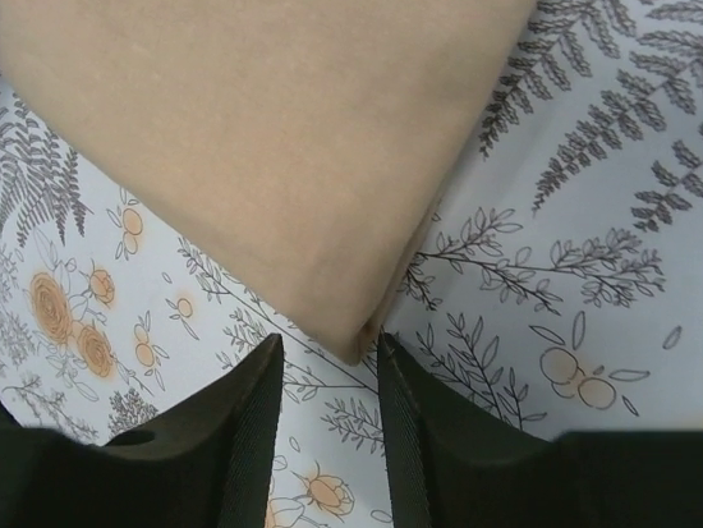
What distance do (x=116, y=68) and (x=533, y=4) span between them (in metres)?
0.124

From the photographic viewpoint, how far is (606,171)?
0.112 m

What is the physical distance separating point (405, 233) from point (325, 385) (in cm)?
6.6

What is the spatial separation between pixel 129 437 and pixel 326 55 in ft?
0.329

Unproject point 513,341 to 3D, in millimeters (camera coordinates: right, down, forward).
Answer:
(42, 20, 131)

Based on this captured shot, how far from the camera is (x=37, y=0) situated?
0.160 metres

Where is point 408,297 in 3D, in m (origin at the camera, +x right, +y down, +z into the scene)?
(0.016, 0.010, 0.144)

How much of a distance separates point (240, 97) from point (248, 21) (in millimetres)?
20

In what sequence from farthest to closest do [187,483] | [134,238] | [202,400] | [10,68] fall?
[134,238], [10,68], [202,400], [187,483]

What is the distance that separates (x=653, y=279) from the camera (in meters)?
0.111

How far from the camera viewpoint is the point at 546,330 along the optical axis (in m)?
0.126

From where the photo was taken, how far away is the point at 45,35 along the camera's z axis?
0.162m

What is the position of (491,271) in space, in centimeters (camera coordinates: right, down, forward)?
(3.6, 0.2, 13.0)

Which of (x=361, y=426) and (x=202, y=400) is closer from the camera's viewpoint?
(x=202, y=400)

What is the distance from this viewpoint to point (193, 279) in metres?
0.193

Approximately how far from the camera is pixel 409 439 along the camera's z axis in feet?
0.246

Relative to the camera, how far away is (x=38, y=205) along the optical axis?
244 mm

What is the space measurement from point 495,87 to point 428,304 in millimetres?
58

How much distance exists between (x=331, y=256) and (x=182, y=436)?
70 mm

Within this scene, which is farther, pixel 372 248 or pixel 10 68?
pixel 10 68

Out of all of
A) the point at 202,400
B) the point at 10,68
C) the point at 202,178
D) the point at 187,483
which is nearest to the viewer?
the point at 187,483

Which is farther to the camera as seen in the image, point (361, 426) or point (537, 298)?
point (361, 426)

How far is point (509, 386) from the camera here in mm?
134
